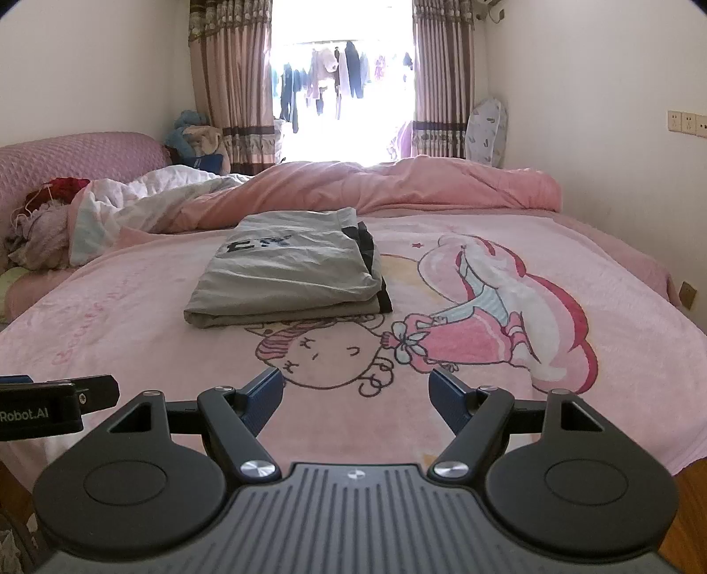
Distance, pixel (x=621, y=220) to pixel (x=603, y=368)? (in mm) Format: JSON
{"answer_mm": 1403}
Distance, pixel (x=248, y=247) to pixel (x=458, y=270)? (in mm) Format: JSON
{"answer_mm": 379}
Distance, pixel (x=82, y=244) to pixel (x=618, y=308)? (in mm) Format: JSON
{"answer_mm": 1349}
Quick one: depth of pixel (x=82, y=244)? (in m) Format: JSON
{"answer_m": 0.762}
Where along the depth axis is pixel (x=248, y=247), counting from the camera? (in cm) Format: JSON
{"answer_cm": 56.0}
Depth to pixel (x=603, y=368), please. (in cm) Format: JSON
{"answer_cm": 30.7}
